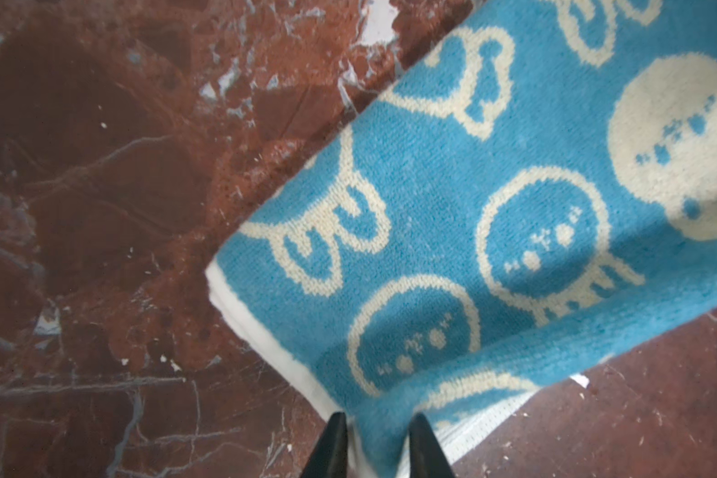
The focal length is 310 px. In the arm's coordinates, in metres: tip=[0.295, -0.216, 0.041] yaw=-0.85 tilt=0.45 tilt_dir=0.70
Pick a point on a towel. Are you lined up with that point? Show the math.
Towel: pixel (569, 186)
Spot straight below the gripper: (376, 411)
Offset right in the image ≈ 0.070 m
Offset up in the image ≈ 0.075 m
Image right, in the arm's axes = (cos(yaw), sin(yaw)) = (cos(-0.85), sin(-0.85)) = (0.660, -0.751)
Image up, in the arm's axes = (-sin(yaw), cos(yaw)) = (0.751, 0.660)
Move = offset right × image right + offset up × image up = 0.070 × (0.660, -0.751) + 0.075 × (0.751, 0.660) = (0.103, -0.003) m
Goal = tip + move = (0.295, -0.216) + (0.103, -0.003) = (0.398, -0.219) m
Distance to move = √(0.103² + (-0.003)²) = 0.103 m
Lined up (within 0.02 m)? 0.103 ≥ 0.02, so no
